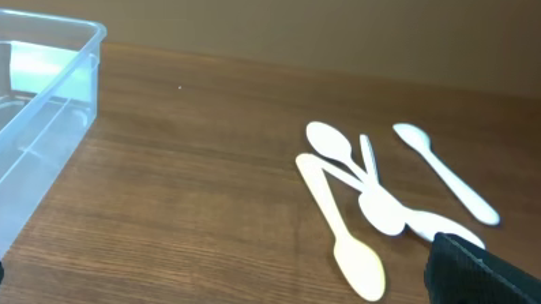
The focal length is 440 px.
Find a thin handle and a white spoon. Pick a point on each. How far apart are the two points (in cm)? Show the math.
Thin handle: at (478, 206), depth ~ 39.8 cm
White spoon: at (412, 134), depth ~ 49.3 cm
Gap across the image ~ 5.9 cm
Depth gap = 49.3 - 39.8 = 9.5 cm
Total distance = sqrt(gap across the image**2 + depth gap**2) = sqrt(5.9**2 + 9.5**2) = 11.2 cm
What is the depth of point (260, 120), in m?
0.49
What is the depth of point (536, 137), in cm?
52.4
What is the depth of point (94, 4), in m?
0.61
